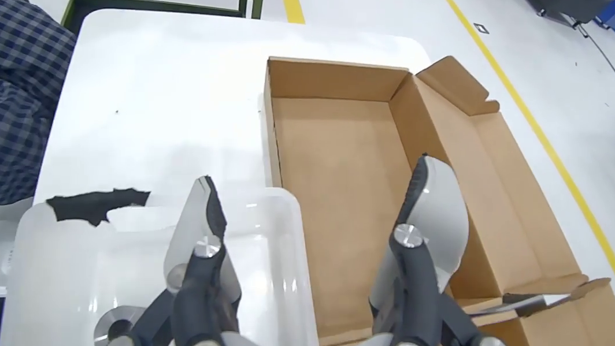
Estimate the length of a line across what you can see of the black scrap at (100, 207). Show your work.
Physical size ≈ 6.5 cm
Opposite edges: (54, 213), (146, 203)
Apparent size = sqrt((146 - 54)^2 + (213 - 203)^2) = 93 px
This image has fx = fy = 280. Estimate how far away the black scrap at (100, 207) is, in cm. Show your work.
Depth = focal length * physical size / apparent size = 280 * 6.5 / 93 = 19.6 cm
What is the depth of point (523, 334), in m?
0.260
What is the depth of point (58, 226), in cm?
20.5
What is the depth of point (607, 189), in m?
1.605
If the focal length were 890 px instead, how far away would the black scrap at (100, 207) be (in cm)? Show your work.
Depth = focal length * physical size / apparent size = 890 * 6.5 / 93 = 62.2 cm
